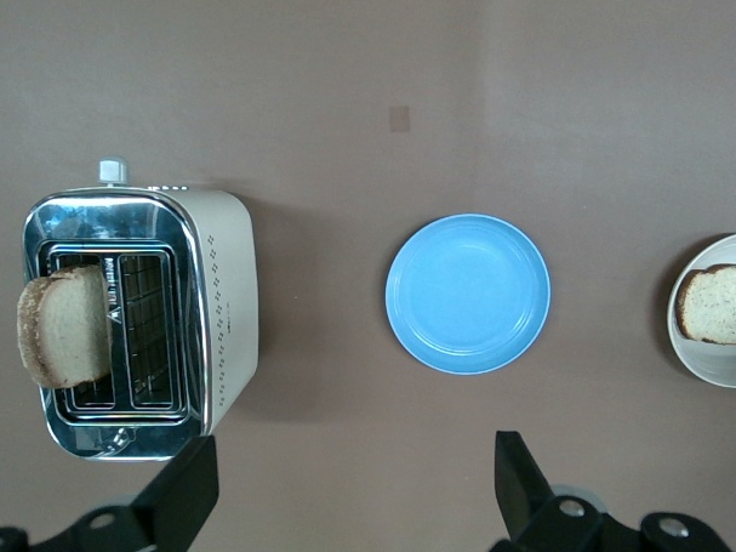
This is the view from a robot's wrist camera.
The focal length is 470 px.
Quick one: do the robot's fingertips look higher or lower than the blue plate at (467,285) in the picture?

Lower

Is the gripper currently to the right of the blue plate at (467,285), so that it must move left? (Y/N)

N

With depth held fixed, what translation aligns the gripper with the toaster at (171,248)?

174 mm to the left and 57 mm up

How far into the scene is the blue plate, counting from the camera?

Around 580 mm

